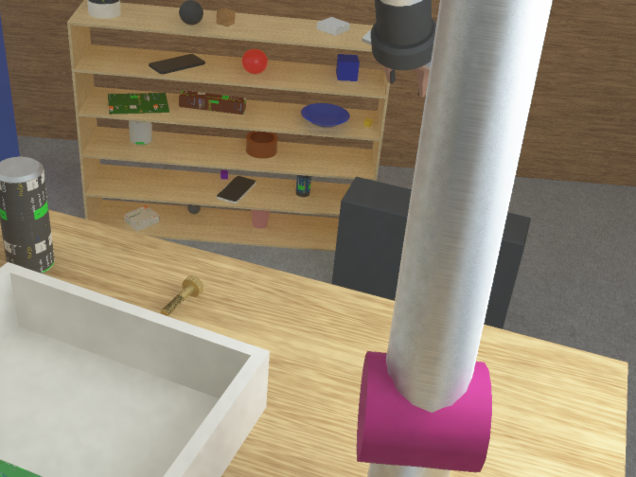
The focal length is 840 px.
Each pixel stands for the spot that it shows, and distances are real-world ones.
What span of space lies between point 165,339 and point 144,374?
0.059 metres

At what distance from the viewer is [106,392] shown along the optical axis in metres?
0.835

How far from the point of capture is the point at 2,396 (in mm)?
821

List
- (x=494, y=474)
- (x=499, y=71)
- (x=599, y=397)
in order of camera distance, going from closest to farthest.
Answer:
(x=499, y=71) → (x=494, y=474) → (x=599, y=397)

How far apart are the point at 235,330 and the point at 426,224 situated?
17.86 inches

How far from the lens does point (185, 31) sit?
7.518 feet

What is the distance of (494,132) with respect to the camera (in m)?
0.482

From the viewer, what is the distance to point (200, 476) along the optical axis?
0.710 meters

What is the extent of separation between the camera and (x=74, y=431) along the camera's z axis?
31.15 inches

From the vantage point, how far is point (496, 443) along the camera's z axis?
0.822m

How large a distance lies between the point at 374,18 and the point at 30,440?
2325 mm

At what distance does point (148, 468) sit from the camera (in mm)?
761

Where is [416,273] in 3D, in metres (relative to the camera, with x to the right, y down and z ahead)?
(0.064, 0.022, 0.537)

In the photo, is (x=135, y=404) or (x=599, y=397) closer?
(x=135, y=404)

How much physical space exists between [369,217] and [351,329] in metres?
1.292

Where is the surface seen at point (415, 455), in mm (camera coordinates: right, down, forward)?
(68, 152, 584)

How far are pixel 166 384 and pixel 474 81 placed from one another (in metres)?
0.509

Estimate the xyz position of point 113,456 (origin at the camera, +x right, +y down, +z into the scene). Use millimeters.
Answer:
(-187, 199, 770)

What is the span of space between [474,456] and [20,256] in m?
0.599

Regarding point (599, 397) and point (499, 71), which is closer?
point (499, 71)

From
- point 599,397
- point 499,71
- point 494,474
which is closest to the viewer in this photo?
point 499,71

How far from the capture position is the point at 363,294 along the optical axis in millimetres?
1001
